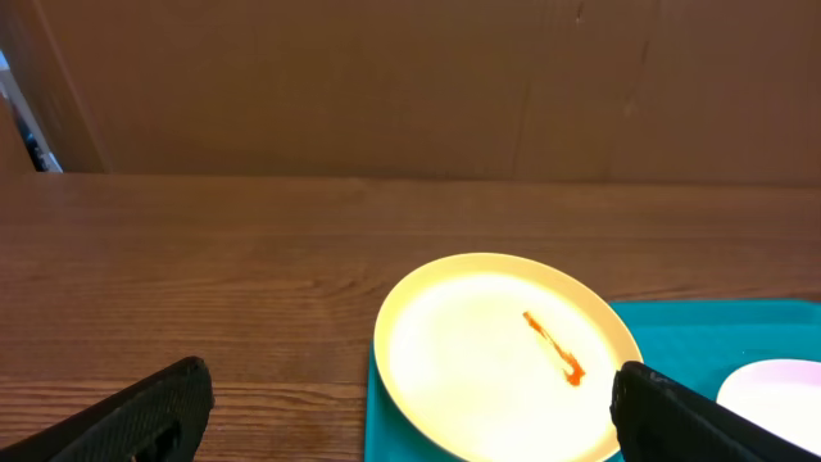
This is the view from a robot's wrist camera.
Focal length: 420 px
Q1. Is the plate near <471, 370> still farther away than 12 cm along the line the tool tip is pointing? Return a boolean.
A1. true

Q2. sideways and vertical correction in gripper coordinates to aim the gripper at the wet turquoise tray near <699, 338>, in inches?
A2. right: 9.4 in / down: 6.2 in

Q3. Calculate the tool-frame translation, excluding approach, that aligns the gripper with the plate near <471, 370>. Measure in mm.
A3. right: 43 mm / down: 148 mm

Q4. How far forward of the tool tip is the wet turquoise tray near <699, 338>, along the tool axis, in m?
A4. 0.199 m

